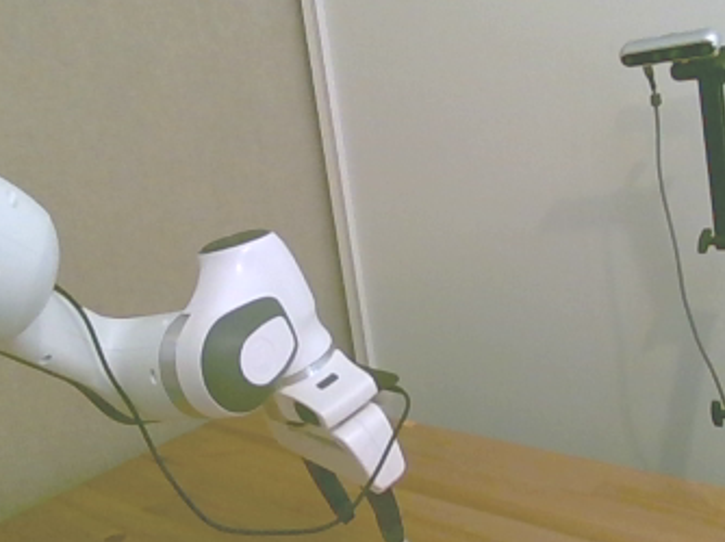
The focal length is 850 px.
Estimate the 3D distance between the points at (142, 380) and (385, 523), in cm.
28.0
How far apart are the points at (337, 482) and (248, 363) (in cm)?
26.8
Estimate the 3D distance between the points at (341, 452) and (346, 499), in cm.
14.5
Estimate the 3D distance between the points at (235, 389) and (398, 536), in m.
0.27
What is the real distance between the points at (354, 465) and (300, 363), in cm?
10.7
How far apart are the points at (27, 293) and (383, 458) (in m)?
0.35
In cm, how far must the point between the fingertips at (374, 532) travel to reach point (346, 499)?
4.8
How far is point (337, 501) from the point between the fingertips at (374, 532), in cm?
5.2
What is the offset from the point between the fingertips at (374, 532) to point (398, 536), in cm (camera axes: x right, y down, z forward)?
2.5, -0.8, -4.5
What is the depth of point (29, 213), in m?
0.54
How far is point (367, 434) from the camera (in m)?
0.76
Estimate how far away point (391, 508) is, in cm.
83.7
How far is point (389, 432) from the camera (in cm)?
77.5
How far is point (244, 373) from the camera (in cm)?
68.9
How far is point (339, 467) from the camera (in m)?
0.82
